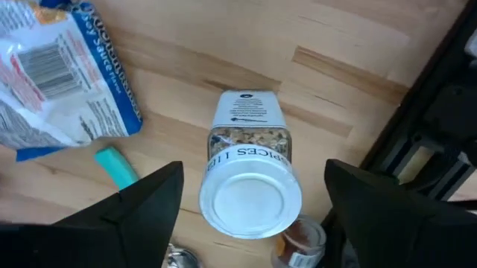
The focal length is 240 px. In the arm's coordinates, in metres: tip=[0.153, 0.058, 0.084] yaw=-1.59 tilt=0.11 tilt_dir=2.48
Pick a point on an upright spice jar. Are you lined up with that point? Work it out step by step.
Upright spice jar: pixel (250, 177)
Going straight down, the gripper lands at: (260, 174)
Offset right in the image ~ -0.005 m
Offset up in the image ~ 0.009 m
Image right, in the arm's axes = (cos(yaw), sin(yaw)) = (cos(-1.59), sin(-1.59)) = (-0.019, -1.000)
Image up, in the arm's axes = (-sin(yaw), cos(yaw)) = (1.000, -0.019)
Move = offset right * image right + offset up * image up = -0.005 * (-0.019, -1.000) + 0.009 * (1.000, -0.019) = (0.009, 0.005) m
Target = tip + move = (0.153, 0.058) + (0.009, 0.005) = (0.162, 0.063) m
Length of the move = sqrt(0.009**2 + 0.005**2) = 0.010 m
Lined up (within 0.02 m)? 0.010 < 0.02, so yes
